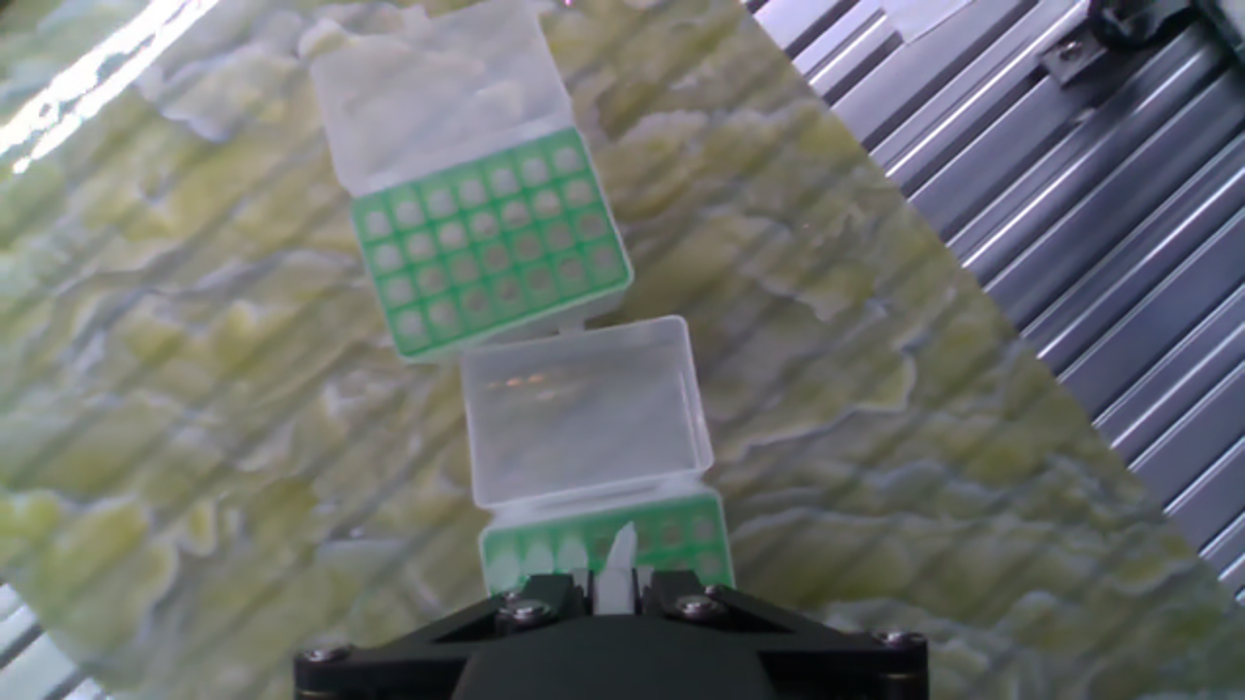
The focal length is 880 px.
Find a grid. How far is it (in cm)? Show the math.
Location: (491, 244)
Opposite edges: (374, 283), (605, 206)
Size in pixels = √((605 − 374)² + (283 − 206)²) = 243 px
Actual size ≈ 12.1 cm
Depth = focal length × actual size ÷ size in pixels = 880 × 12.1 ÷ 243 = 43.8 cm
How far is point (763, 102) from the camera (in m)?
0.580
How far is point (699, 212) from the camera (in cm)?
57.9
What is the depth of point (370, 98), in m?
0.566
